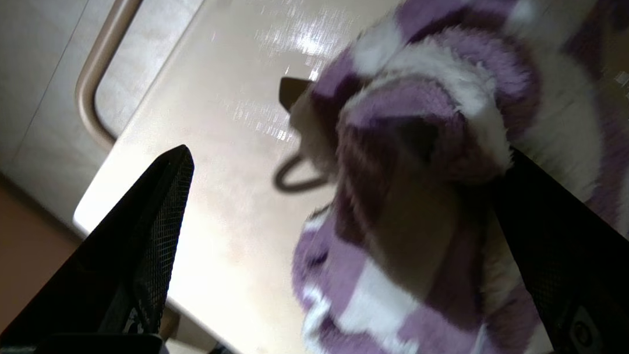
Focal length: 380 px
Please report the distance between the lens and the surface at x=247, y=87.
Roughly 7.5 inches from the viewpoint.
From where this photo was taken, how far away is the surface at x=200, y=97?
Depth: 7.7 inches.
Work out whether the surface at x=311, y=174 or the surface at x=258, y=291 is the more distant one.
Farther: the surface at x=258, y=291
Based on this photo, what's the distance between the surface at x=144, y=141 and the surface at x=258, y=291?
About 4.4 inches, straight-line.
distance from camera to the surface at x=144, y=141?
Approximately 8.2 inches.
How far is the surface at x=133, y=147 located from the surface at x=311, y=174?
Approximately 4.0 inches.
